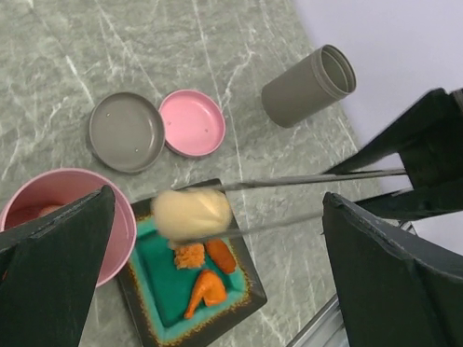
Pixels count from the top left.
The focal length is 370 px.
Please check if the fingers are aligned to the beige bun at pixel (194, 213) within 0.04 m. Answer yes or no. No
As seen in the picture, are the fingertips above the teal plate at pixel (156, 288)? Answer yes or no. Yes
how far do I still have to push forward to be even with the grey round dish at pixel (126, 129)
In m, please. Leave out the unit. 0.276
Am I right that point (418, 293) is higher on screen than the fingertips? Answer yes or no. No
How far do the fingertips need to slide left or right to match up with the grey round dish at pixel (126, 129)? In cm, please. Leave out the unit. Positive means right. -14.8
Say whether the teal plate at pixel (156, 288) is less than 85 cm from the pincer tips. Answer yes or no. Yes
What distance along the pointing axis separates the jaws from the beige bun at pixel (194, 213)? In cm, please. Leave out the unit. 3.6
